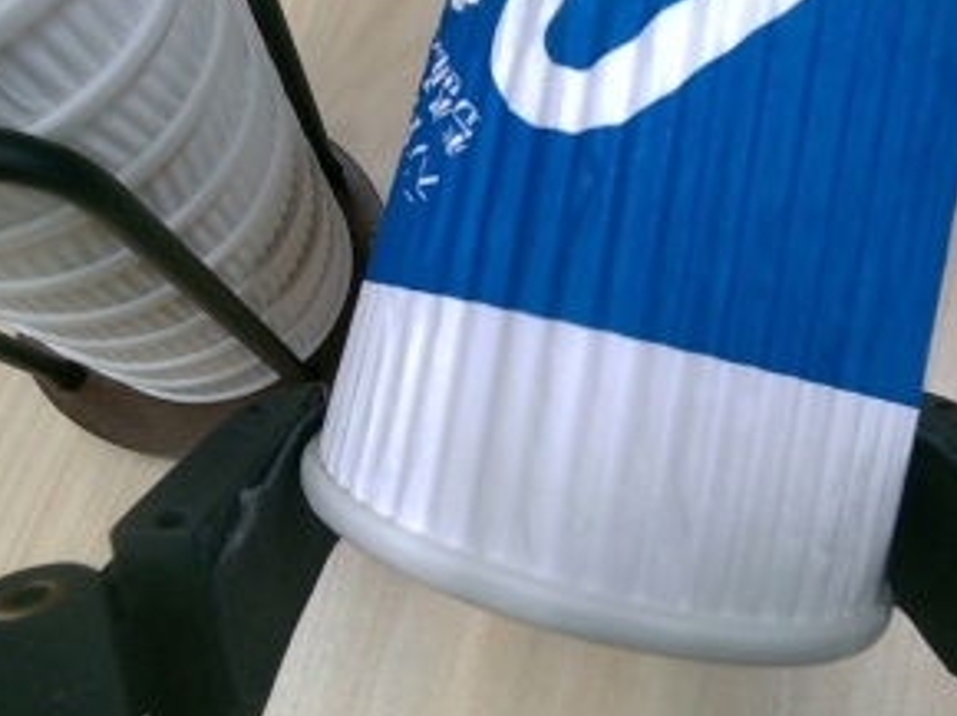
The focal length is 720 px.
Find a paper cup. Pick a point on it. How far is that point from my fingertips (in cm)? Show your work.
Where the fingertips would meet: pixel (583, 427), depth ~ 11.4 cm
Paper cup: pixel (612, 450), depth ~ 5.5 cm
Ahead = object depth - fingertip depth = 5.5 - 11.4 = -5.9 cm
Right of the fingertips ~ -0.3 cm
Down from the fingertips ~ -0.2 cm
Straight-line distance = sqrt(ahead**2 + right**2 + down**2) = sqrt((-5.9)**2 + (-0.3)**2 + (-0.2)**2) = 5.9 cm
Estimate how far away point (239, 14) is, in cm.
12.7
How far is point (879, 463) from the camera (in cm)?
6.1
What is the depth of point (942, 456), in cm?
7.0
